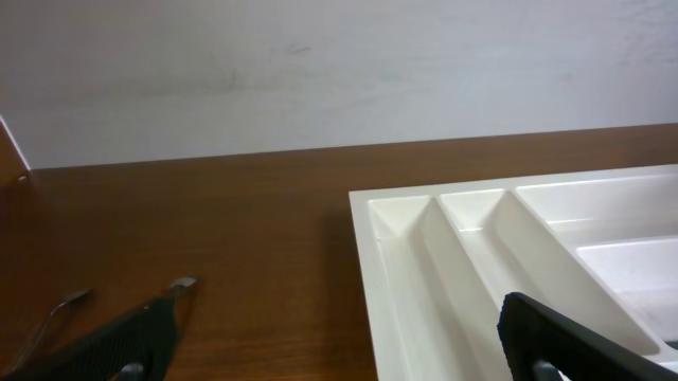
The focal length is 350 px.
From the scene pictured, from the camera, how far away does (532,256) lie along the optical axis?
32.7 cm

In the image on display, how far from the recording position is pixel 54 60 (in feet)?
1.716

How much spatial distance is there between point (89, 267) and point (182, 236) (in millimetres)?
98

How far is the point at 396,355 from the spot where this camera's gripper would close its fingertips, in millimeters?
137

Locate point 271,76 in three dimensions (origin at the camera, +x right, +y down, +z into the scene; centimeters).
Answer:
(-11.0, -18.4, 55.0)

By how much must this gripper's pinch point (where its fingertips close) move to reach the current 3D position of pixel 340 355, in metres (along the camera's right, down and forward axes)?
(0.001, 0.094, 0.171)

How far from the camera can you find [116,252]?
39.0cm

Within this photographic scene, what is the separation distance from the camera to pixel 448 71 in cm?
56.0

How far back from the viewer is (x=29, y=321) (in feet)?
1.024

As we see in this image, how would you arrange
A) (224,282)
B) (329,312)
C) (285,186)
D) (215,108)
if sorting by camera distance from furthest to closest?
(215,108)
(285,186)
(224,282)
(329,312)

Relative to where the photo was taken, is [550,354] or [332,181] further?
[332,181]

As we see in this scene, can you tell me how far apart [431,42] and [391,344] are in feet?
1.560

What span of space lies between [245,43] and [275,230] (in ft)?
0.999

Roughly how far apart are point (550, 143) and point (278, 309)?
523 millimetres

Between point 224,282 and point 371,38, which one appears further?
point 371,38

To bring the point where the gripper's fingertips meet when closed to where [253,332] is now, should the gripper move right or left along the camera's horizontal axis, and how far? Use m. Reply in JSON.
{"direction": "left", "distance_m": 0.072}

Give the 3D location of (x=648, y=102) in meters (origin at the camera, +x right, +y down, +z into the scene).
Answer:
(0.544, -0.158, 0.600)

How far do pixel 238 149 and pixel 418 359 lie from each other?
0.463 metres

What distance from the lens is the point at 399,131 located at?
60.5cm

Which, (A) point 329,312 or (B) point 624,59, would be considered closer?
(A) point 329,312

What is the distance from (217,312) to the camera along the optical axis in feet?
1.009

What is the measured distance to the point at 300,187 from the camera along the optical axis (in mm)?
493

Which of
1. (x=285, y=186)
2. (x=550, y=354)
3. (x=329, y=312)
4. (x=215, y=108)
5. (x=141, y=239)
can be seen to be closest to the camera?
(x=550, y=354)

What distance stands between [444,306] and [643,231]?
0.837 feet

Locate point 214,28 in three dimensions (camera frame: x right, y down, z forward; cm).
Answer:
(-19.0, -24.6, 51.3)

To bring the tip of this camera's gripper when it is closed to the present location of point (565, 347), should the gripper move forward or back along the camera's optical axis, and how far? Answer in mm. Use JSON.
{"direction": "back", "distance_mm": 26}

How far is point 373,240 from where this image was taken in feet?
1.016
